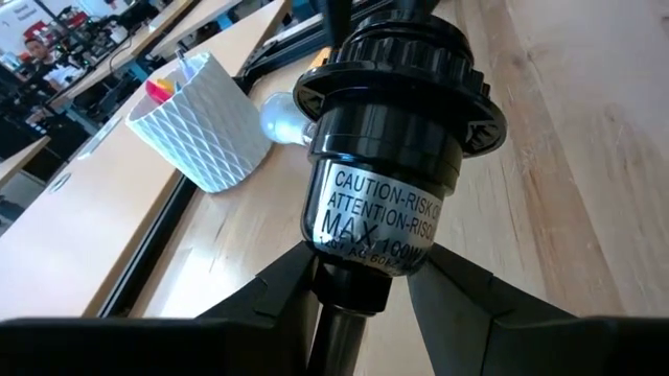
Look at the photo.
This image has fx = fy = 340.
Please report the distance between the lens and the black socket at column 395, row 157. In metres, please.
0.076 m.
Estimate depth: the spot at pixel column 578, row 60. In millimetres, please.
267 mm.
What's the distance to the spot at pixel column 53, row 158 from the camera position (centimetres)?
317.2 cm.
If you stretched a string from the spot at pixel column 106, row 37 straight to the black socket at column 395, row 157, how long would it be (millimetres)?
4343 mm.
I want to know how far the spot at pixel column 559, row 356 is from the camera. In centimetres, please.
4.3 cm.
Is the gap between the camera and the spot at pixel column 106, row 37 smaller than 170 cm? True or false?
False.
